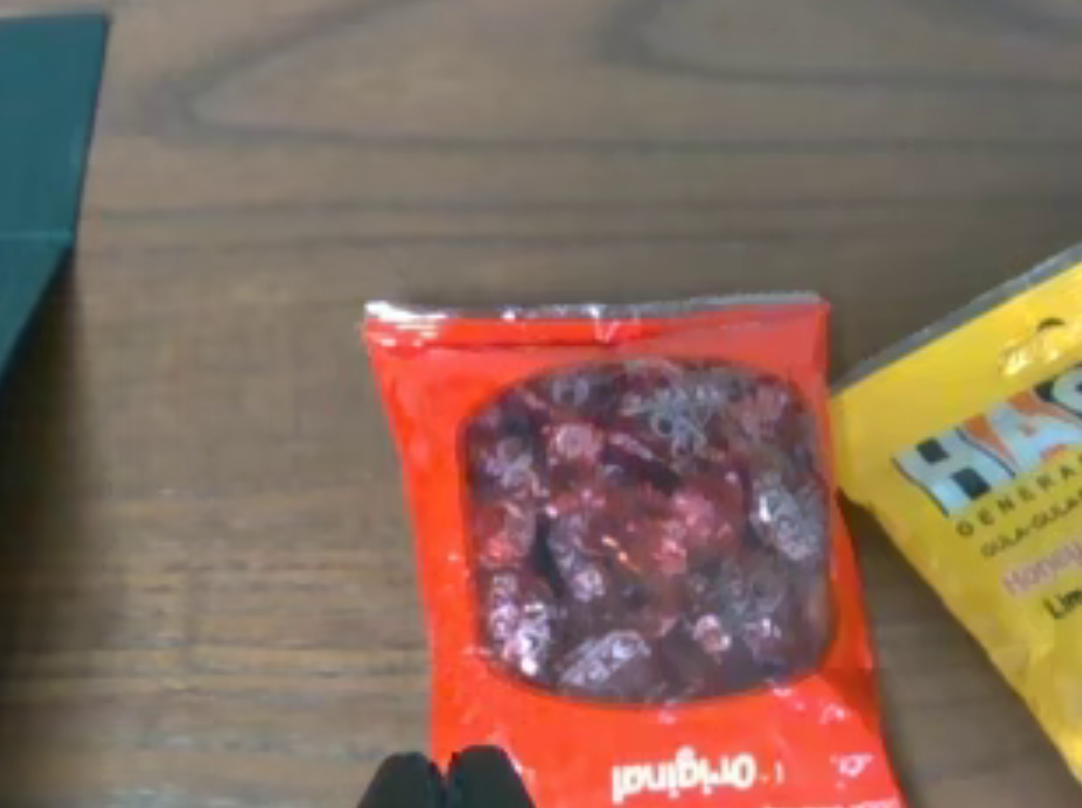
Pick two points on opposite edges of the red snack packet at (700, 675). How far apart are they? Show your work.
Actual size: about 9.5 cm
Endpoints: (432, 734), (866, 639)
Apparent size = sqrt((866 - 432)^2 + (734 - 639)^2) = 444 px
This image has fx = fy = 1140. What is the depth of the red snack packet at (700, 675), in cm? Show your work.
Depth = focal length * actual size / apparent size = 1140 * 9.5 / 444 = 24.4 cm
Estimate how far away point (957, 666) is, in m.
0.26
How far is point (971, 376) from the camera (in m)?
0.26
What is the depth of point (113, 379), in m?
0.30
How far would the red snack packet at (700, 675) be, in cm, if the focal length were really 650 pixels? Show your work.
Depth = focal length * actual size / apparent size = 650 * 9.5 / 444 = 13.9 cm
